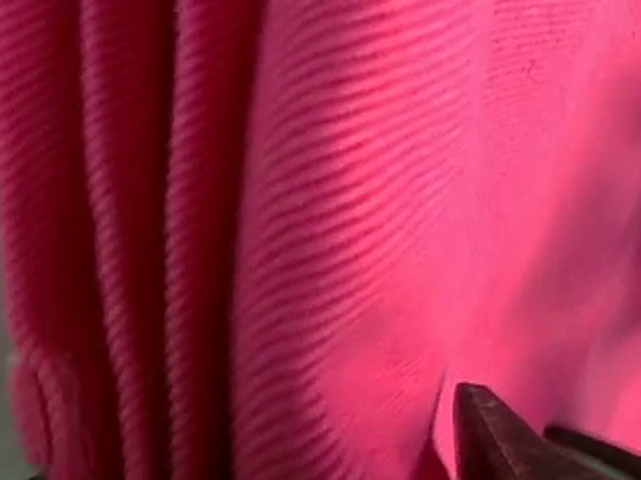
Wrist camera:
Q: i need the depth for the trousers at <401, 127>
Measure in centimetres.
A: around 8.2 cm
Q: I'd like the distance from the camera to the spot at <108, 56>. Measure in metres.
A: around 0.087 m
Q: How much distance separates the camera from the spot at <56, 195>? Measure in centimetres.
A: around 8.9 cm
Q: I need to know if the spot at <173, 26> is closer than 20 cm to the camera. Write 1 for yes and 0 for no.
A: 1
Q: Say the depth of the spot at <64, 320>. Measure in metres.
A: around 0.091 m
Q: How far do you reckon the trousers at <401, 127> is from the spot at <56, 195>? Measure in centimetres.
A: around 3.9 cm
